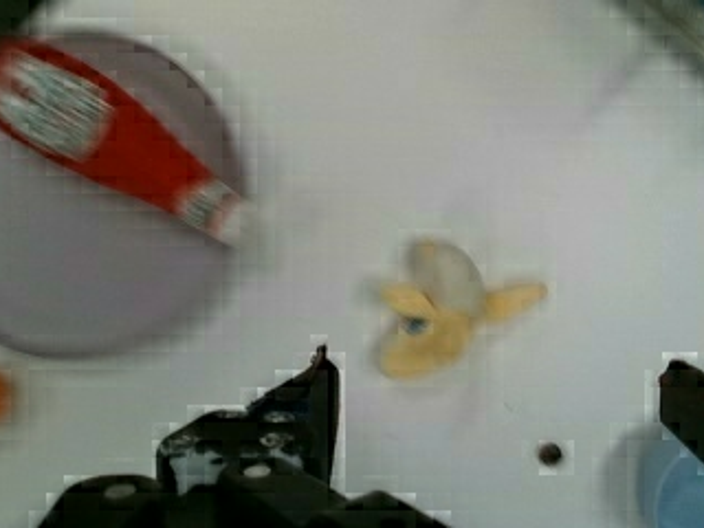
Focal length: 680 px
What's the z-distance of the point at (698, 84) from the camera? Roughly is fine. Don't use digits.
Fifty centimetres.
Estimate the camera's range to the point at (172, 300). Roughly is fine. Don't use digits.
Forty-nine centimetres.
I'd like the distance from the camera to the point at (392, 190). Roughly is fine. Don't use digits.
Fifty centimetres.
